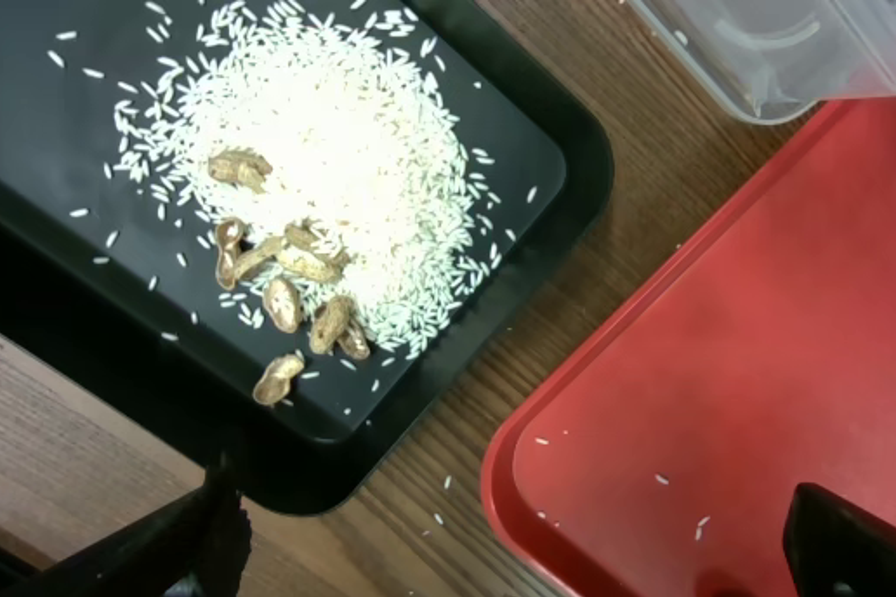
Q1. How far is the black tray at pixel <82, 314> from the end effector fingertips, in inches? Reply in plain English.
A1. That's about 8.4 in.

